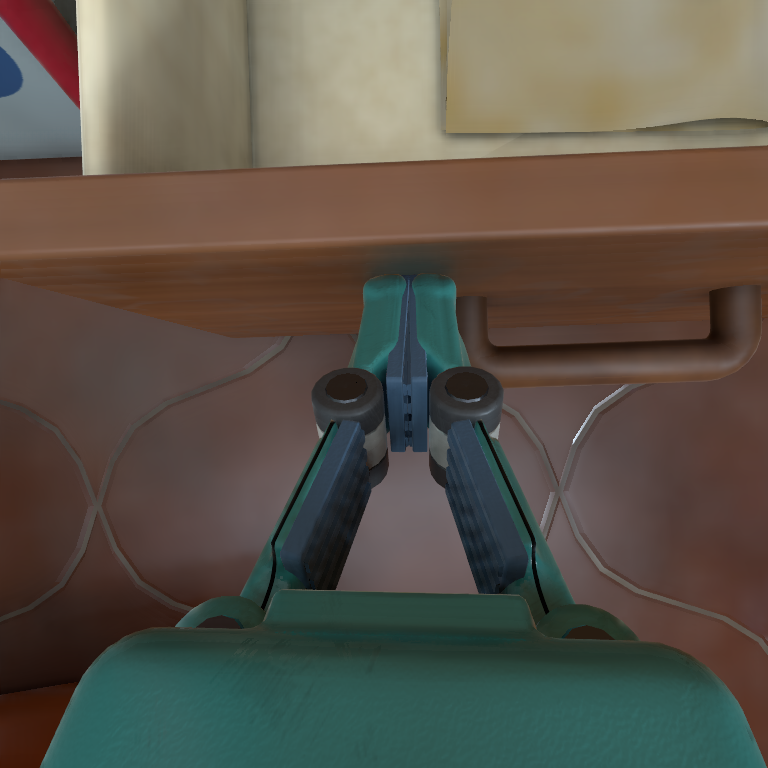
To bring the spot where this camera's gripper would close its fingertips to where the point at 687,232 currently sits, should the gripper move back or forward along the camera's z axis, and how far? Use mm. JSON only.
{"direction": "back", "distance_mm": 28}

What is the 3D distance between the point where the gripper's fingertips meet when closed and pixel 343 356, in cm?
26.7

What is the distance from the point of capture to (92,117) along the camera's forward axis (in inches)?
5.53

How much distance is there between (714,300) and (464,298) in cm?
9.4

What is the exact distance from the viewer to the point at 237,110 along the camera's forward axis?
0.264m

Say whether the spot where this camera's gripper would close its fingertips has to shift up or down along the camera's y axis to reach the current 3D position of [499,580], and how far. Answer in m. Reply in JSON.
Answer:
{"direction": "down", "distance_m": 0.043}

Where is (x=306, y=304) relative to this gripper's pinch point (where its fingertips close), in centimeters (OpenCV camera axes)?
(-3.6, -1.7, 5.1)

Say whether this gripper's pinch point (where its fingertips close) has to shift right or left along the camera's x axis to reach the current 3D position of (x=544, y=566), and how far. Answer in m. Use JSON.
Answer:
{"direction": "right", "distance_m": 0.018}

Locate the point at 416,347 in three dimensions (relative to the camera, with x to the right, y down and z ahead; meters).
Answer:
(0.007, -0.008, 0.113)

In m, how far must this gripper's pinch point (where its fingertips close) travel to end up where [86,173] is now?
0.102

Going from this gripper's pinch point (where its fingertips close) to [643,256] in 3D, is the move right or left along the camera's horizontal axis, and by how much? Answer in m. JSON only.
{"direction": "right", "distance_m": 0.059}

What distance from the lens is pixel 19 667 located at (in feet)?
1.332

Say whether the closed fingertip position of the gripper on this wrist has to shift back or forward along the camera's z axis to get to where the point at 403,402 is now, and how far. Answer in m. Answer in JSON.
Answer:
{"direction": "back", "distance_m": 0.025}

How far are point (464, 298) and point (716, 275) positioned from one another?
0.079m

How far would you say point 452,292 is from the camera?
0.130 m

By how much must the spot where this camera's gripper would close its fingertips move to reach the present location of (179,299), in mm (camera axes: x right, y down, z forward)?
(-75, -16, 31)

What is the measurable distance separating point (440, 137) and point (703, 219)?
0.214 m

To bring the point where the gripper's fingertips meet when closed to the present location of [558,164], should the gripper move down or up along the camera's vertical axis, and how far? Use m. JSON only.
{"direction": "up", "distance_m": 0.034}

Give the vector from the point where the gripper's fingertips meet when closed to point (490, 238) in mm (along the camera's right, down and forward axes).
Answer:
(16, -19, -28)

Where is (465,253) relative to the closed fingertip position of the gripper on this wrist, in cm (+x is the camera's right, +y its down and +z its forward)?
(1.2, -1.9, -1.7)
